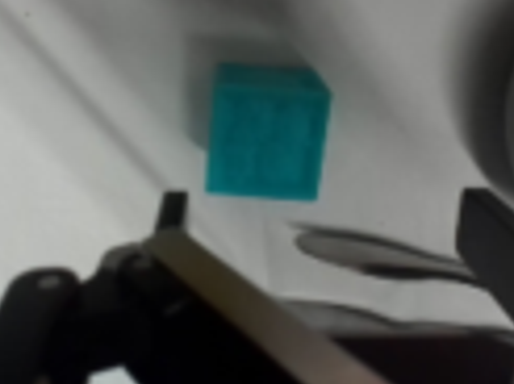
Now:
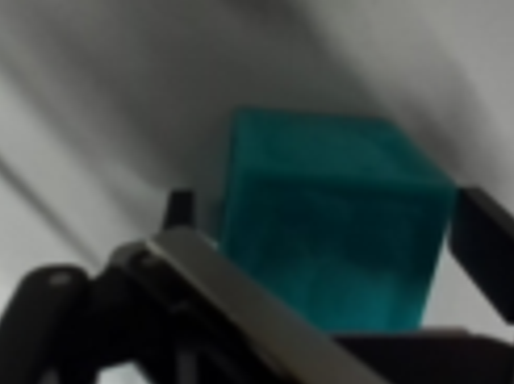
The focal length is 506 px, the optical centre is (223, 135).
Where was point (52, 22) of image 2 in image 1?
[110, 8]
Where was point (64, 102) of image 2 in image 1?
[119, 55]
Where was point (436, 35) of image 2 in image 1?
out of view
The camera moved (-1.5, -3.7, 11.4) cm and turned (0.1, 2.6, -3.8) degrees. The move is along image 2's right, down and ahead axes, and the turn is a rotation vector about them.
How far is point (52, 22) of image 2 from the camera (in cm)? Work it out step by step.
Match in image 1: (110, 8)
Lens distortion: small
With the camera's turn undone = (110, 8) rotated by (-0.1, -2.6, 3.8) degrees = (94, 0)
Disparity in x = 94 - 52 = 42 px
Pixels from centre = 94 - 223 = -129 px
Depth = (focal length × move right - pixels from centre × move ahead) / disparity = (506 × (-1.5) - (-129) × 11.4) / 42 = (-759 - (-1470.6)) / 42 = 711.6 / 42 = 16.9 cm
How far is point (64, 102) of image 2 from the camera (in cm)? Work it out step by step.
Match in image 1: (119, 55)
Lens distortion: small
With the camera's turn undone = (119, 55) rotated by (-0.1, -2.6, 3.8) degrees = (100, 48)
Disparity in y = 48 - 102 = -54 px
Pixels from centre = 48 - 135 = -87 px
Depth = (focal length × move down - pixels from centre × move ahead) / disparity = (506 × (-3.7) - (-87) × 11.4) / (-54) = (-1872.2 - (-991.8)) / (-54) = -880.4 / (-54) = 16.3 cm
